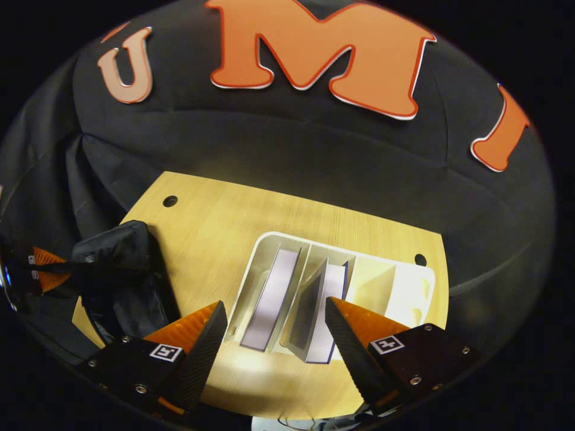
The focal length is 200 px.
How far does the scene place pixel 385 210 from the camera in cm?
54.0

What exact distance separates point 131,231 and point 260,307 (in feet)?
1.390

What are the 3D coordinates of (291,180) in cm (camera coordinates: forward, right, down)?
(53.5, 1.4, -11.2)

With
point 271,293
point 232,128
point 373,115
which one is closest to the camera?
point 271,293

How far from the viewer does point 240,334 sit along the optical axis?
33.4 cm

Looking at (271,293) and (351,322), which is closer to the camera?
(351,322)

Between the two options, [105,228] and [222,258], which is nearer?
[222,258]

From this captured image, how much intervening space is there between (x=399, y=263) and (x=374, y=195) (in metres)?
0.266

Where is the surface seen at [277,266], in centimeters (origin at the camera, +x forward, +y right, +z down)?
(23.2, -1.2, 7.3)

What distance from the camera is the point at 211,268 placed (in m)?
0.434

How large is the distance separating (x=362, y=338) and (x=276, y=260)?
0.168 meters

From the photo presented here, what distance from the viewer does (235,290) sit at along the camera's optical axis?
15.87 inches

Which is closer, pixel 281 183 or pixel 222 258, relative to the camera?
pixel 222 258

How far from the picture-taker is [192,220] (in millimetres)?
526

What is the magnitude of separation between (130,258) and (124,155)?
59.3 cm

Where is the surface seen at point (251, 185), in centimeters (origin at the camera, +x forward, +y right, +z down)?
(61.3, -11.7, -11.3)

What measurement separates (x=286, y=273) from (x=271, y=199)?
0.403 metres

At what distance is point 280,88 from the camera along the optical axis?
0.271 meters

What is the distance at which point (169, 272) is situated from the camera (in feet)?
1.353

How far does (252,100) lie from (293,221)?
377 mm

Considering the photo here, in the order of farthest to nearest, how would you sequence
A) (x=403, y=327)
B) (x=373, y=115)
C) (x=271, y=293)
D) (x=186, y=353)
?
(x=373, y=115) > (x=271, y=293) > (x=403, y=327) > (x=186, y=353)

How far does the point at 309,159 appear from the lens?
439mm

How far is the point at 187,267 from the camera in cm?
42.8
